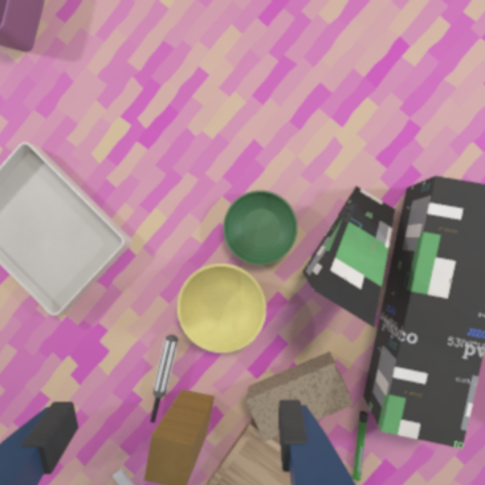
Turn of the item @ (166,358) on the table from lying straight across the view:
76 deg
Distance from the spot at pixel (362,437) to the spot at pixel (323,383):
9.6 cm
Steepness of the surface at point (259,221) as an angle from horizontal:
0 deg
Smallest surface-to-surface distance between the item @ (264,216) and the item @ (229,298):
1.0 cm
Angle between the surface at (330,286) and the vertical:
36 deg
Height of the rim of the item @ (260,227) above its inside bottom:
1.8 cm
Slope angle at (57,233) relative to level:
0 deg
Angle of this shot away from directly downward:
6 deg
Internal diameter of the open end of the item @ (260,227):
8.0 cm
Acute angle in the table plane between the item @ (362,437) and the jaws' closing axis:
84 deg
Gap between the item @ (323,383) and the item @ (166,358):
9.4 cm
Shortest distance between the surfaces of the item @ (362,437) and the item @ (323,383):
2.9 cm
